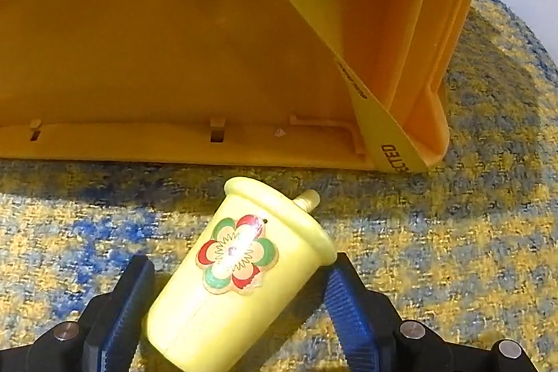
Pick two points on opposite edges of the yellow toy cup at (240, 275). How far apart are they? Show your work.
True size ≈ 3.1 cm
Opposite edges: (192, 247), (287, 304)
Size in pixels = sqrt((287 - 192)^2 + (304 - 247)^2) = 111 px
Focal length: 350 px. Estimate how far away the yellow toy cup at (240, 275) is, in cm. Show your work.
Depth = focal length * true size / size in pixels = 350 * 3.1 / 111 = 9.8 cm
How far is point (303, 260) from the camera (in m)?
0.090
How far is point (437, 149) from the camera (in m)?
0.126
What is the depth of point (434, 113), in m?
0.119
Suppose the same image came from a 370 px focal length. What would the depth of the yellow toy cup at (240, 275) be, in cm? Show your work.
Depth = focal length * true size / size in pixels = 370 * 3.1 / 111 = 10.3 cm
